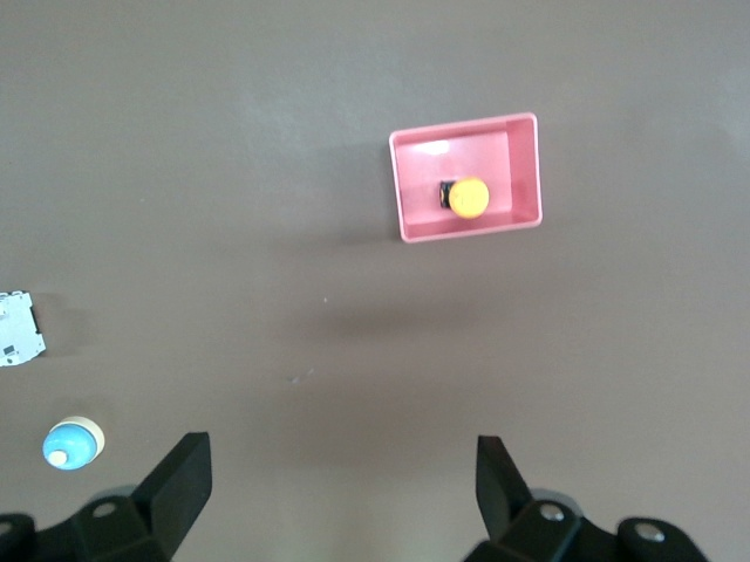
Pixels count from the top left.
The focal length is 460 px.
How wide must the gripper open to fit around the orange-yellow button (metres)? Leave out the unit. 0.040
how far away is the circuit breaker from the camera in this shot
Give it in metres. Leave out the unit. 0.510
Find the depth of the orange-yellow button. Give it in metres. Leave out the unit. 0.442
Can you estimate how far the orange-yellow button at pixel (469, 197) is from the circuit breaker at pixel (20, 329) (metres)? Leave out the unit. 0.519
